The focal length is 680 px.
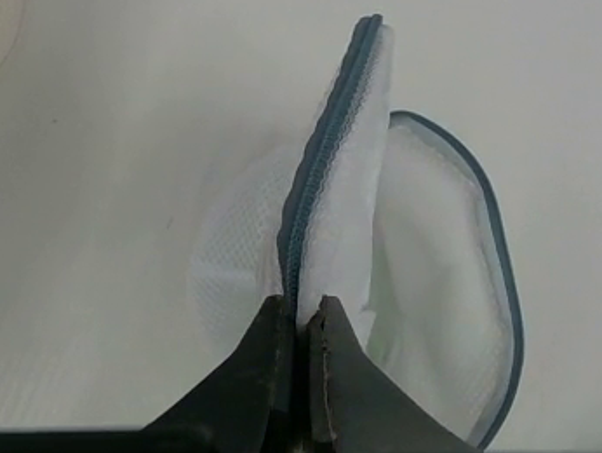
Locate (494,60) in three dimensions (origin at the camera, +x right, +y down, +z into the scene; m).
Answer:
(0.149, -0.128, 0.522)

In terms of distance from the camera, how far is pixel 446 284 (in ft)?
1.558

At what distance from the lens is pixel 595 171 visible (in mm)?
552

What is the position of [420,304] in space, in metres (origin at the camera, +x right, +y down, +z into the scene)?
(0.081, 0.053, 0.463)

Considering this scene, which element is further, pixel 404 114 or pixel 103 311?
pixel 404 114

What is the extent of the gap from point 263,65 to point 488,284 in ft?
0.727

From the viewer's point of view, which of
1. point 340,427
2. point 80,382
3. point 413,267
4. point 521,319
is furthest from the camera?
point 521,319

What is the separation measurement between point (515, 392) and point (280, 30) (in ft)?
0.992

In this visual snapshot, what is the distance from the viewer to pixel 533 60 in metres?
0.539

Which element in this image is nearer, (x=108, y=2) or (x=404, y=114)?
(x=108, y=2)

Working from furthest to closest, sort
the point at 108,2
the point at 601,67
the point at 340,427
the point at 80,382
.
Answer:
the point at 601,67
the point at 108,2
the point at 80,382
the point at 340,427

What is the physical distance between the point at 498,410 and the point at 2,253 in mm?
340

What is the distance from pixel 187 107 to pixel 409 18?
7.32 inches

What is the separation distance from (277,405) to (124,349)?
0.310 meters

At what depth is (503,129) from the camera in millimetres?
517

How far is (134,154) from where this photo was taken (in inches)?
15.59

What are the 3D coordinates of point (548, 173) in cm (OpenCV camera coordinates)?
(19.3, -4.1, 53.0)

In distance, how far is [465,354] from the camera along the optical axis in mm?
473

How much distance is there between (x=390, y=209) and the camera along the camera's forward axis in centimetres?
46.3

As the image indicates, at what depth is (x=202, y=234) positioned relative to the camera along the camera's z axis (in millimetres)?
407

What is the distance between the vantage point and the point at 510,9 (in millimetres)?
537

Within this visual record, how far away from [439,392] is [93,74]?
0.300 m
